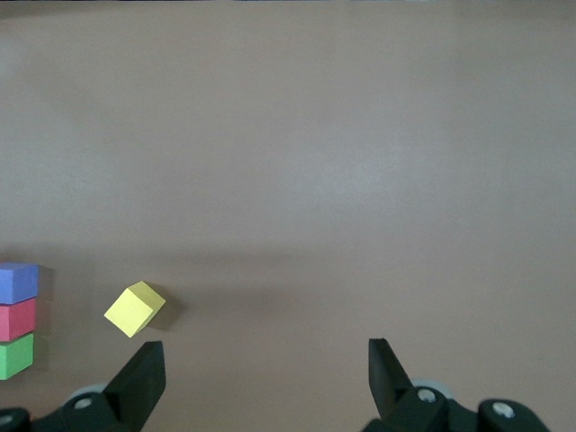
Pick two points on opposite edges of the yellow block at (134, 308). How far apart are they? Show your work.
Actual size: about 6.3 cm
Edges: (120, 296), (149, 320)
Apparent size = sqrt((149 - 120)^2 + (320 - 296)^2) = 38 px
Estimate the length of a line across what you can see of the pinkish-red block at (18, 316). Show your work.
Actual size: about 6.2 cm
Edges: (18, 302), (18, 337)
Apparent size = 337 - 302 = 35 px
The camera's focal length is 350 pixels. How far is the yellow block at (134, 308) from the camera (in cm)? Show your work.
Distance = focal length * actual size / apparent size = 350 * 6.3 / 38 = 58.0 cm
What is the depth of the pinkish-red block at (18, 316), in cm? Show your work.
Distance = focal length * actual size / apparent size = 350 * 6.2 / 35 = 62.0 cm
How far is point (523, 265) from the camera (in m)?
0.612
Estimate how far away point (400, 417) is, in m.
0.095
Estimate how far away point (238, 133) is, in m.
0.625
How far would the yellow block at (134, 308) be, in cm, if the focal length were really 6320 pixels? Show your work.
Distance = focal length * actual size / apparent size = 6320 * 6.3 / 38 = 1047.8 cm
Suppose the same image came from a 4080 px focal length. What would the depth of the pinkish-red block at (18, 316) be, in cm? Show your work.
Distance = focal length * actual size / apparent size = 4080 * 6.2 / 35 = 722.7 cm
